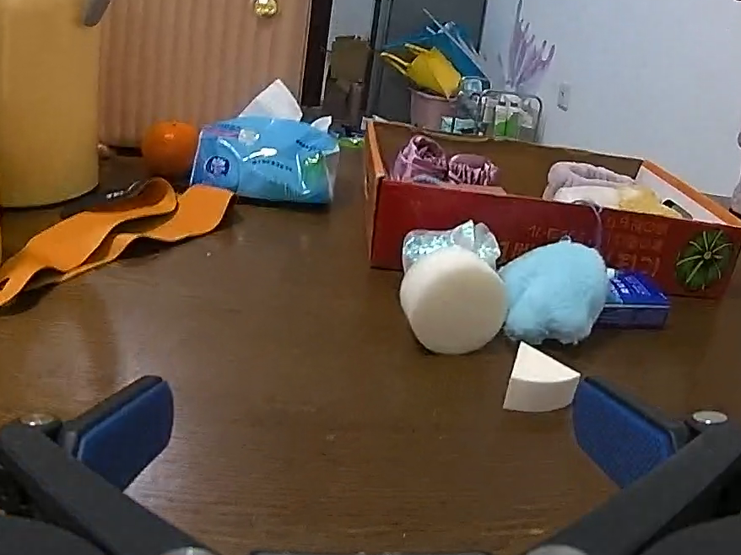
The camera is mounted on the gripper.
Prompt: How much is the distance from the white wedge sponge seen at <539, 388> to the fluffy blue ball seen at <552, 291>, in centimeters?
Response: I get 8.7cm.

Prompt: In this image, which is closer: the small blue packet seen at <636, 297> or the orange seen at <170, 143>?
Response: The small blue packet is closer.

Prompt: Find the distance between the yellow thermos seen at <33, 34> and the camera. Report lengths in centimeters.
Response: Maybe 43.7cm.

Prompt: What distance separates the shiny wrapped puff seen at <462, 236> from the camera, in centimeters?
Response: Maybe 40.0cm.

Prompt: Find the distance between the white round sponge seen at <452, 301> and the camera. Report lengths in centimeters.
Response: I'd say 35.4cm.

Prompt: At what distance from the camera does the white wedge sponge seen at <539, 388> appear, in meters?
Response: The depth is 0.316m.

